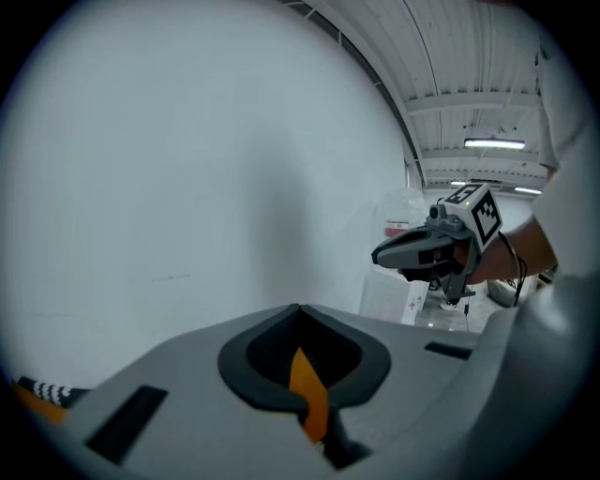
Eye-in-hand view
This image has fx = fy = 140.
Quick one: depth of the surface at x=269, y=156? Close to 41.7 centimetres.
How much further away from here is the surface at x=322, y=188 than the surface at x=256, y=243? The surface at x=322, y=188 is 16.2 centimetres farther back.
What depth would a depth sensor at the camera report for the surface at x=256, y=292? That's 44.0 centimetres.
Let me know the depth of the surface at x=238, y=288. 40.0 centimetres, roughly.
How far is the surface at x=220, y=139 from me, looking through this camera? 31.6 centimetres from the camera.
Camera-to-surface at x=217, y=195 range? Depth: 33.7 centimetres.
